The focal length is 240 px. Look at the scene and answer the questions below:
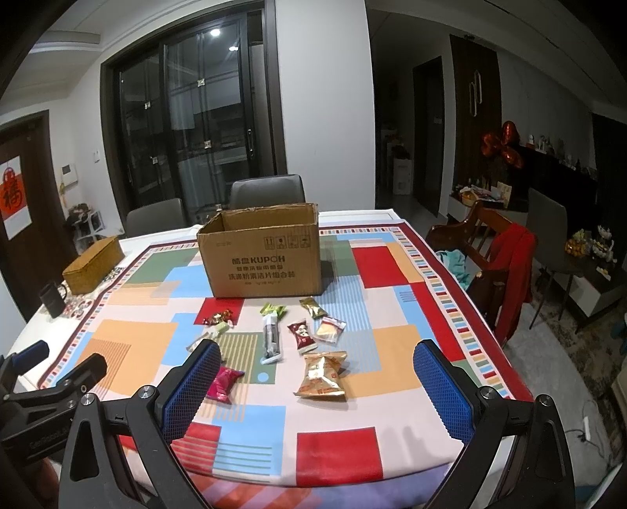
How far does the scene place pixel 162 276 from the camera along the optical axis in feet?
1.949

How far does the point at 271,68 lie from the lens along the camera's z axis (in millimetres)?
1123

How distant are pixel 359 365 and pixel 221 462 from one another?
243mm

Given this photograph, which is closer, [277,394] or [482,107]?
[277,394]

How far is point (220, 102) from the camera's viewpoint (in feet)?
4.287

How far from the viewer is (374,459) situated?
0.212m

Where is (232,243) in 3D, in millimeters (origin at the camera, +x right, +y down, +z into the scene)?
(-155, -48, 422)

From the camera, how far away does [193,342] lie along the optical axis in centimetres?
38.7

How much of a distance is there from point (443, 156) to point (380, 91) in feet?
6.082

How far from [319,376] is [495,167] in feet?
9.661

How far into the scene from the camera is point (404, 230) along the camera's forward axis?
73.8cm

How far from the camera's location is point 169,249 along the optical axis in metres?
0.746

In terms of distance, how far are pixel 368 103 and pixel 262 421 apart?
1.661m

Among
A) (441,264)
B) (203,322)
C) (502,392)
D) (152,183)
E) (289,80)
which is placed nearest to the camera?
(502,392)

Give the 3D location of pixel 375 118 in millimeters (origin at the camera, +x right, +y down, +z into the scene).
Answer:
(381, -986, 1320)

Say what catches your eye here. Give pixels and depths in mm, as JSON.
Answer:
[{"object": "red packet", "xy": [302, 336], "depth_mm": 376}, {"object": "red garment", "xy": [510, 266], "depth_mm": 562}, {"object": "open cardboard box", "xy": [263, 259], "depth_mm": 439}, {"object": "long dark bar", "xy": [271, 341], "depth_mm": 371}, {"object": "gold packet", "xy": [323, 376], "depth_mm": 291}, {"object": "pink packet", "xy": [224, 384], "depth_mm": 299}]

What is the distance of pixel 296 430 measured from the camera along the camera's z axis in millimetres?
256

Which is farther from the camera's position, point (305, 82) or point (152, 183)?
point (152, 183)
